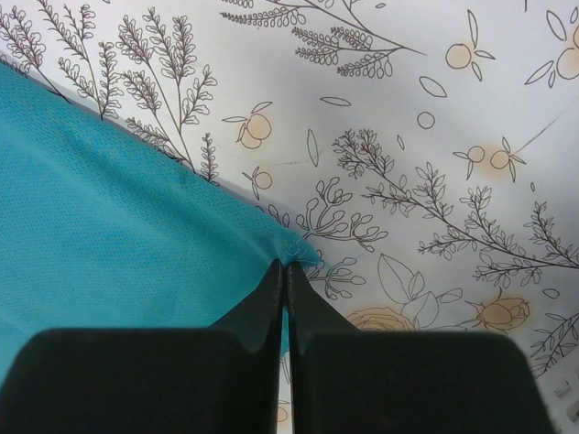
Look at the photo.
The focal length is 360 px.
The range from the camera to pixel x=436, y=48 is 122 mm.
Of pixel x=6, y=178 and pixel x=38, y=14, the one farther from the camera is pixel x=6, y=178.
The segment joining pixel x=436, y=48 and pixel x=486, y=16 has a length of 18 mm.
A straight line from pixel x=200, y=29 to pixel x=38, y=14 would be 59 mm long.
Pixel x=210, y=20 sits 125 mm from the camera.
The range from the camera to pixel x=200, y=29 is 126 mm.
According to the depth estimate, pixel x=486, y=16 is 118 mm from the camera.
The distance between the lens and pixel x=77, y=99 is 137 mm.
